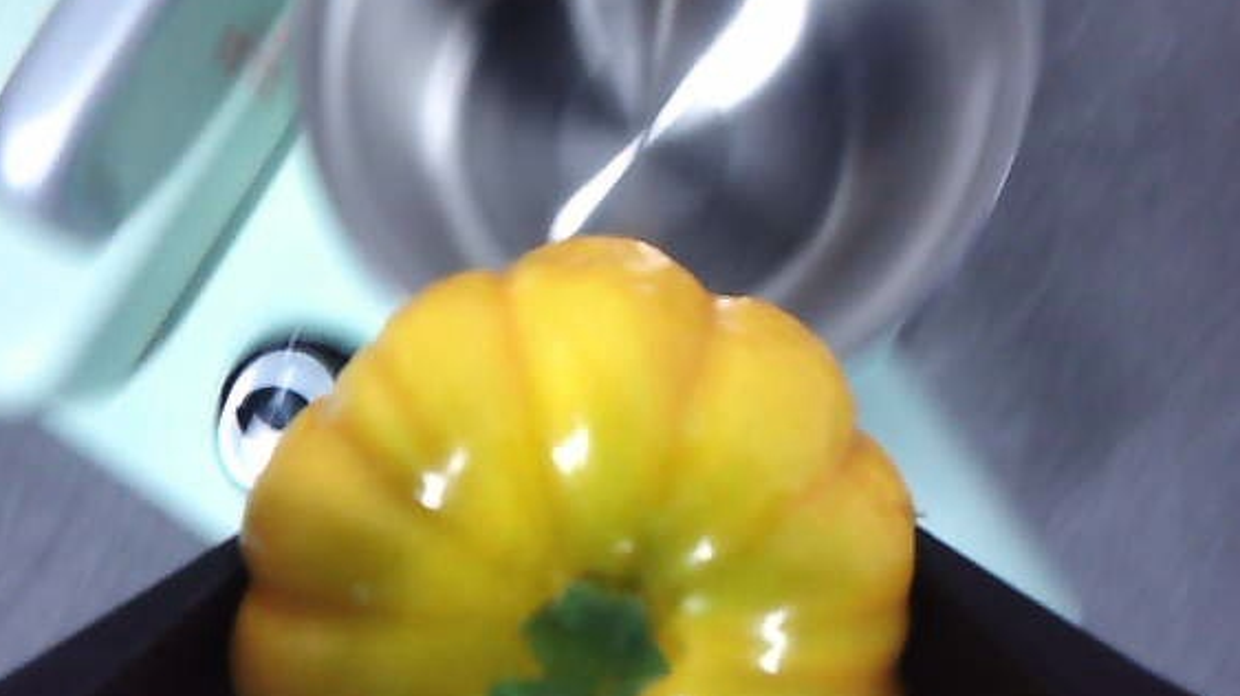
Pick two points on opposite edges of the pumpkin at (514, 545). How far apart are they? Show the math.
Real size ≈ 6.9 cm
Edges: (243, 545), (912, 545)
Apparent size = 912 − 243 = 669 px
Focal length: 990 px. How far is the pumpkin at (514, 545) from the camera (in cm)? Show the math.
Distance = focal length × real size / apparent size = 990 × 6.9 / 669 = 10.2 cm
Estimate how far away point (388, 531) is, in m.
0.095
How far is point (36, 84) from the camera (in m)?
0.234
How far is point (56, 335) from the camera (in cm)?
27.2
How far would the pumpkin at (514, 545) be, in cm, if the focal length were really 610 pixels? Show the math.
Distance = focal length × real size / apparent size = 610 × 6.9 / 669 = 6.3 cm
